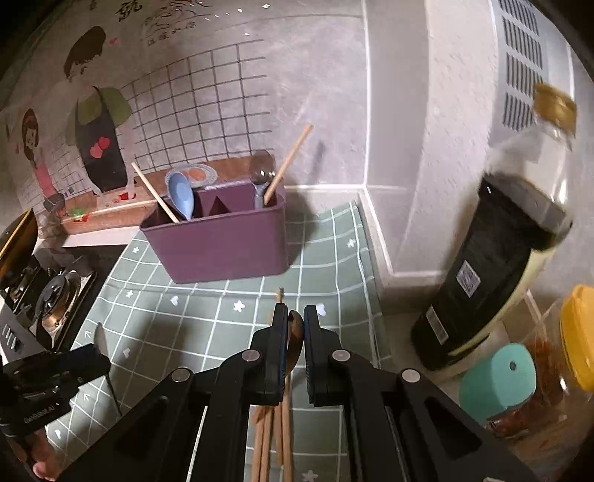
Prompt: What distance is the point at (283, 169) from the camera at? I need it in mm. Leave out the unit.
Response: 282

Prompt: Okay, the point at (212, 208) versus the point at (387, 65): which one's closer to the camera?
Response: point at (387, 65)

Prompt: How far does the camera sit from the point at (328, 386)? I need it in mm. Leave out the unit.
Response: 68

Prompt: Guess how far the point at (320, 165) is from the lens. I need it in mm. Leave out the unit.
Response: 346

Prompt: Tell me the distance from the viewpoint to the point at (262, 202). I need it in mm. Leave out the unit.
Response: 287

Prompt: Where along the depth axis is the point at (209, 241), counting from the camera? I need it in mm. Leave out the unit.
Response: 254

